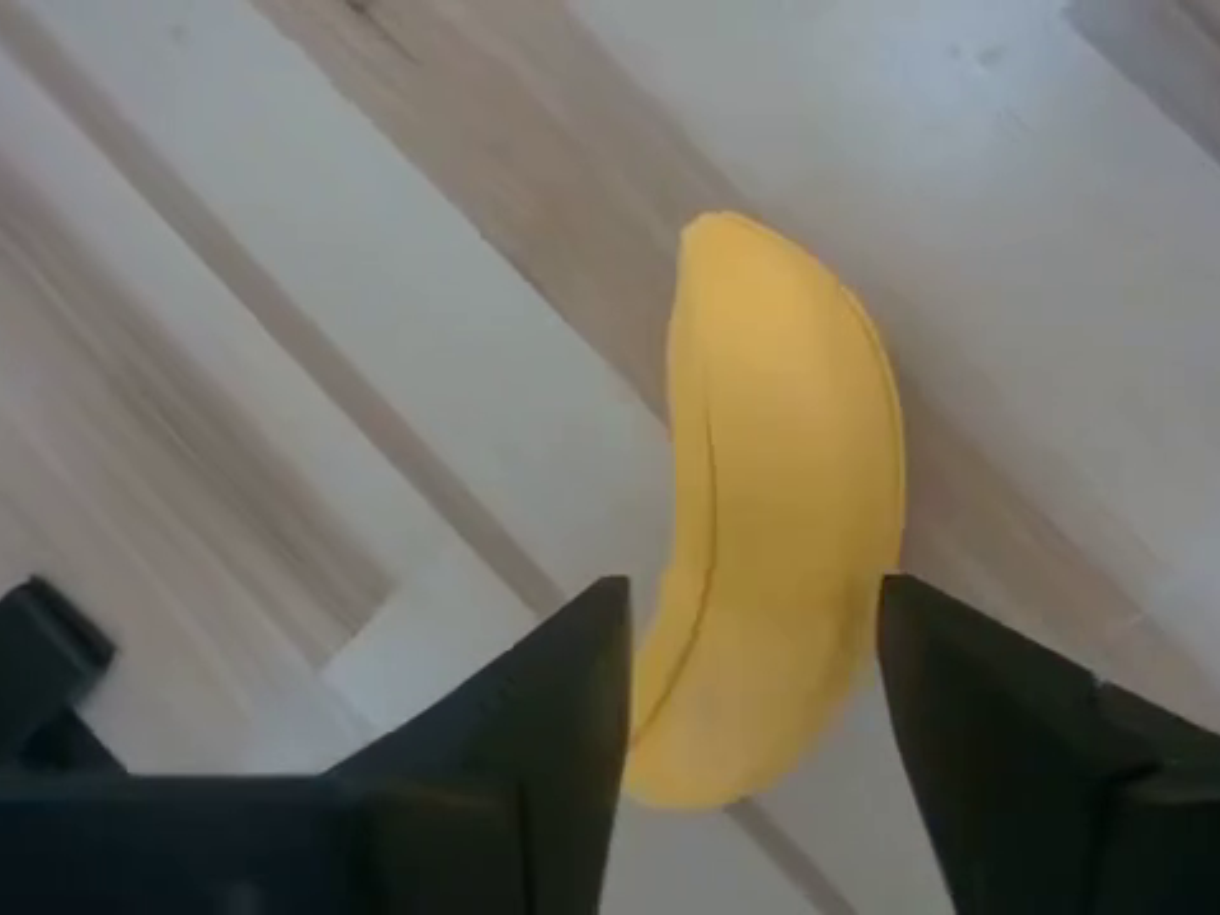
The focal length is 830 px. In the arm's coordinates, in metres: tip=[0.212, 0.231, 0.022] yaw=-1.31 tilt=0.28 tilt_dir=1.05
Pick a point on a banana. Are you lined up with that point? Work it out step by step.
Banana: at (786, 415)
Spot straight below the gripper: (760, 595)
Offset right in the image ≈ 0.002 m
Offset up in the image ≈ 0.024 m
Image right, in the arm's axes = (cos(yaw), sin(yaw)) = (cos(-1.31), sin(-1.31)) = (0.258, -0.966)
Image up, in the arm's axes = (-sin(yaw), cos(yaw)) = (0.966, 0.258)
Move = offset right · image right + offset up · image up = 0.002 · (0.258, -0.966) + 0.024 · (0.966, 0.258) = (0.024, 0.004) m
Target = tip + move = (0.212, 0.231) + (0.024, 0.004) = (0.236, 0.235) m
Length of the move = √(0.024² + 0.004²) = 0.024 m
Lined up (within 0.02 m)? 0.024 ≥ 0.02, so no
